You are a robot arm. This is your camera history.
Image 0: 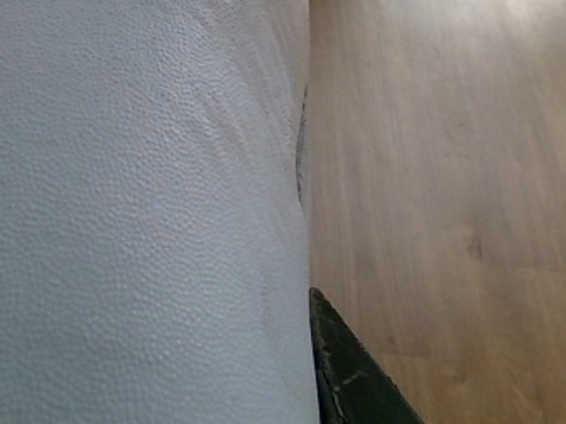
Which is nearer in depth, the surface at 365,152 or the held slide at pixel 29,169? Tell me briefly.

The held slide at pixel 29,169 is closer to the camera.

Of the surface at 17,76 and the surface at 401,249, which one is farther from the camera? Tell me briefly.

I think the surface at 401,249.

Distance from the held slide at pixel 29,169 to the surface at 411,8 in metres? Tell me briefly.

They're about 0.94 meters apart.

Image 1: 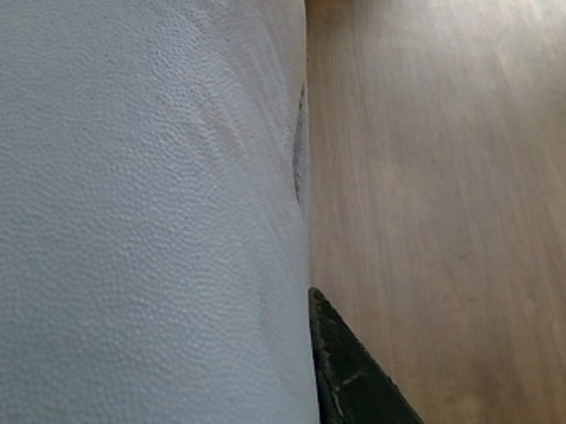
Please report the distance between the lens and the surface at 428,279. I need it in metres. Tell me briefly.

0.69 meters or so.

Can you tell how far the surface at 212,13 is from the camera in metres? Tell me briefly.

0.08 meters, roughly.

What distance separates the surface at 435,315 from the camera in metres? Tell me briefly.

I'd say 0.67 meters.

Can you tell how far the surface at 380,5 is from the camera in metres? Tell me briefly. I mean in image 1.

Roughly 0.92 meters.

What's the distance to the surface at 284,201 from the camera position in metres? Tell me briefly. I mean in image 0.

The surface at 284,201 sits about 0.08 meters away.

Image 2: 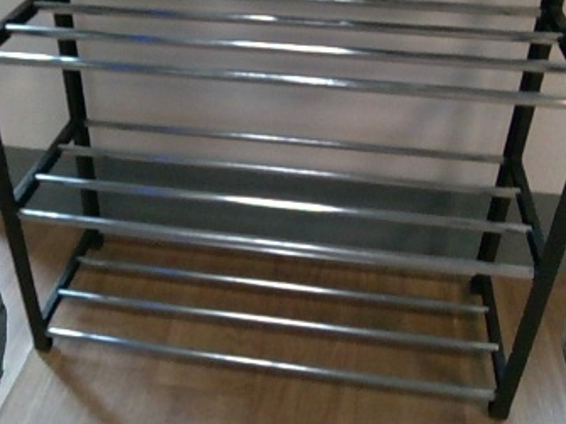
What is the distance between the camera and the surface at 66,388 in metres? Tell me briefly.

Approximately 0.71 meters.

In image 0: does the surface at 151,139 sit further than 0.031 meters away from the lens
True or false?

True

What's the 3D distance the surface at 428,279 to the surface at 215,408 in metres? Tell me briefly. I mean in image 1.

Approximately 0.64 meters.

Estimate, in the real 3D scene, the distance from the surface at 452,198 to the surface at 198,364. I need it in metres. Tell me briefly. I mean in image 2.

Approximately 0.36 meters.

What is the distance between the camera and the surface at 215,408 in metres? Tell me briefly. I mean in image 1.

The depth is 0.06 meters.

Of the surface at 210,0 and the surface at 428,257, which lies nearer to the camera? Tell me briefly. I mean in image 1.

Closer: the surface at 210,0

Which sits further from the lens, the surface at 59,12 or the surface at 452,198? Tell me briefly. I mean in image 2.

It would be the surface at 452,198.

